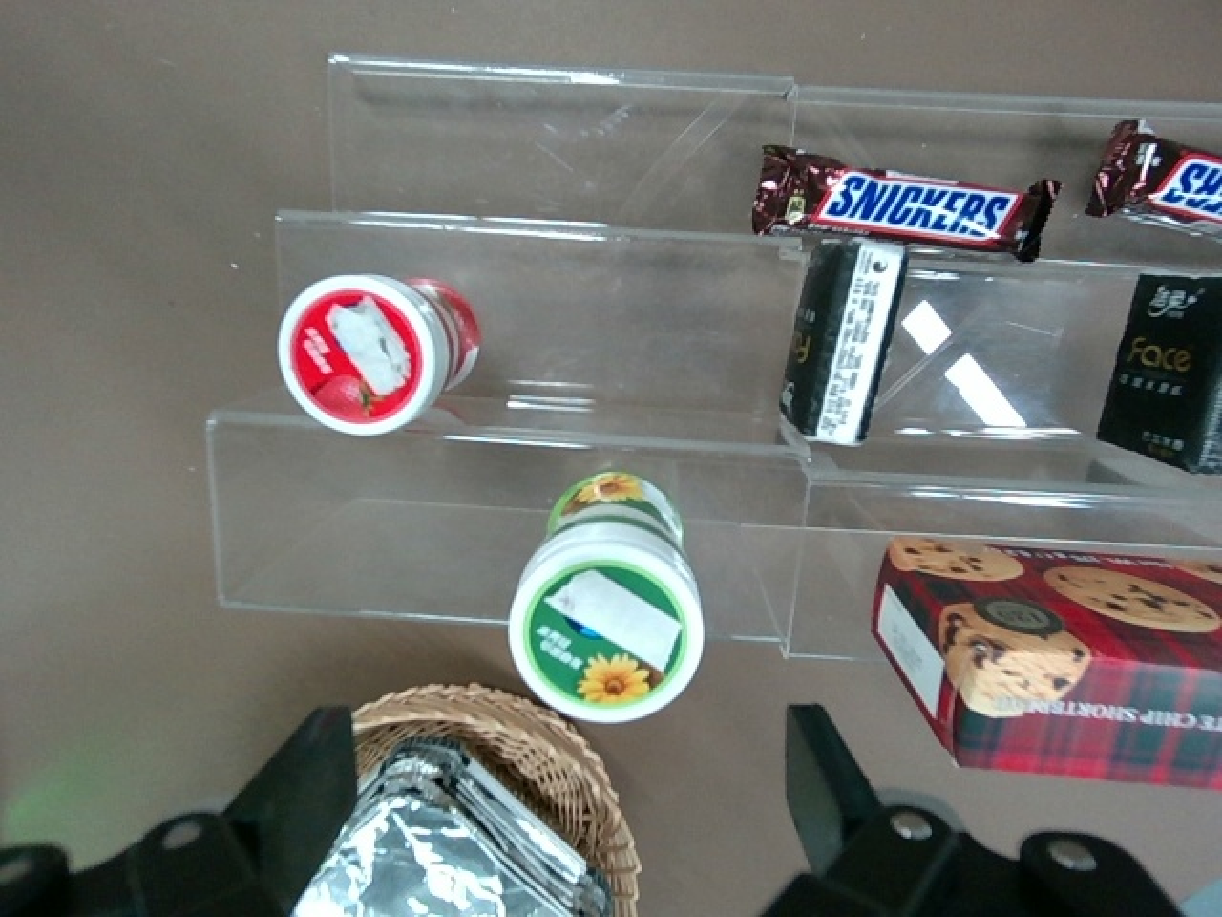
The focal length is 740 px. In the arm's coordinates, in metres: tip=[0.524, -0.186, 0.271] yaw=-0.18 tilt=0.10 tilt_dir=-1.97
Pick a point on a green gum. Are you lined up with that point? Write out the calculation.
Green gum: at (608, 612)
Going straight down, the gripper lands at: (588, 614)
Offset right in the picture ≈ 0.005 m
Offset up in the picture ≈ 0.001 m
Picture right, in the arm's axes = (cos(yaw), sin(yaw)) = (cos(-0.18), sin(-0.18)) = (0.984, -0.179)
Picture up, in the arm's axes = (-sin(yaw), cos(yaw)) = (0.179, 0.984)
Move = offset right × picture right + offset up × picture up = 0.005 × (0.984, -0.179) + 0.001 × (0.179, 0.984) = (0.005, 0.000) m
Goal = tip + move = (0.524, -0.186) + (0.005, 0.000) = (0.529, -0.186) m
Length of the move = √(0.005² + 0.000²) = 0.005 m
Lined up (within 0.02 m)? 0.005 < 0.02, so yes
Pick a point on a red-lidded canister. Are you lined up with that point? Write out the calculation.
Red-lidded canister: at (365, 354)
Going straight down, the gripper lands at: (588, 614)
Offset right in the picture ≈ -0.078 m
Offset up in the picture ≈ 0.068 m
Picture right, in the arm's axes = (cos(yaw), sin(yaw)) = (cos(-0.18), sin(-0.18)) = (0.984, -0.179)
Picture up, in the arm's axes = (-sin(yaw), cos(yaw)) = (0.179, 0.984)
Move = offset right × picture right + offset up × picture up = -0.078 × (0.984, -0.179) + 0.068 × (0.179, 0.984) = (-0.065, 0.081) m
Goal = tip + move = (0.524, -0.186) + (-0.065, 0.081) = (0.459, -0.105) m
Length of the move = √((-0.065)² + 0.081²) = 0.104 m
Lined up (within 0.02 m)? 0.104 ≥ 0.02, so no
